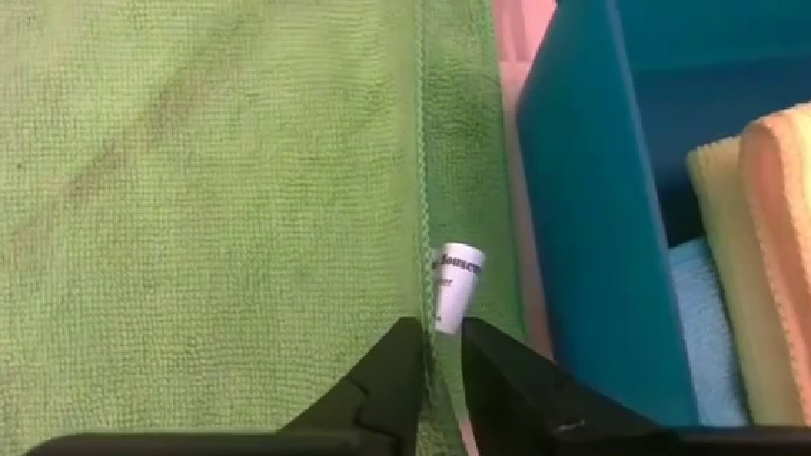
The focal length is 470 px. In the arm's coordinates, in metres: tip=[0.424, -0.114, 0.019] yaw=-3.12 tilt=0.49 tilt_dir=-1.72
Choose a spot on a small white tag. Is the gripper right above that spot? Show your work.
Small white tag: at (461, 259)
Going straight down, the gripper lands at: (433, 331)
Gap right in the picture ≈ 0.007 m
Gap up in the picture ≈ 0.019 m
Picture right, in the arm's axes = (cos(yaw), sin(yaw)) = (cos(-3.12), sin(-3.12)) = (-1.000, -0.022)
Picture up, in the arm's axes = (-sin(yaw), cos(yaw)) = (0.022, -1.000)
Move = gap right × picture right + gap up × picture up = 0.007 × (-1.000, -0.022) + 0.019 × (0.022, -1.000) = (-0.007, -0.019) m
Target = tip + move = (0.424, -0.114) + (-0.007, -0.019) = (0.417, -0.133) m
Distance to move = √((-0.007)² + (-0.019)²) = 0.02025 m
Lined up (within 0.02 m)? 0.02025 ≥ 0.02, so no
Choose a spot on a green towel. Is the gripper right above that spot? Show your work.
Green towel: at (219, 153)
Going straight down, the gripper lands at: (433, 331)
Gap right in the picture ≈ -0.061 m
Gap up in the picture ≈ 0.051 m
Picture right, in the arm's axes = (cos(yaw), sin(yaw)) = (cos(-3.12), sin(-3.12)) = (-1.000, -0.022)
Picture up, in the arm's axes = (-sin(yaw), cos(yaw)) = (0.022, -1.000)
Move = gap right × picture right + gap up × picture up = -0.061 × (-1.000, -0.022) + 0.051 × (0.022, -1.000) = (0.062, -0.050) m
Target = tip + move = (0.424, -0.114) + (0.062, -0.050) = (0.486, -0.164) m
Distance to move = √(0.062² + (-0.050)²) = 0.080 m
Lined up (within 0.02 m)? 0.080 ≥ 0.02, so no
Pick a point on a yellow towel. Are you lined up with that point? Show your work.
Yellow towel: at (795, 146)
Going straight down, the gripper lands at: (433, 331)
Gap right in the picture ≈ 0.078 m
Gap up in the picture ≈ 0.041 m
Picture right, in the arm's axes = (cos(yaw), sin(yaw)) = (cos(-3.12), sin(-3.12)) = (-1.000, -0.022)
Picture up, in the arm's axes = (-sin(yaw), cos(yaw)) = (0.022, -1.000)
Move = gap right × picture right + gap up × picture up = 0.078 × (-1.000, -0.022) + 0.041 × (0.022, -1.000) = (-0.077, -0.043) m
Target = tip + move = (0.424, -0.114) + (-0.077, -0.043) = (0.347, -0.157) m
Distance to move = √((-0.077)² + (-0.043)²) = 0.088 m
Lined up (within 0.02 m)? 0.088 ≥ 0.02, so no
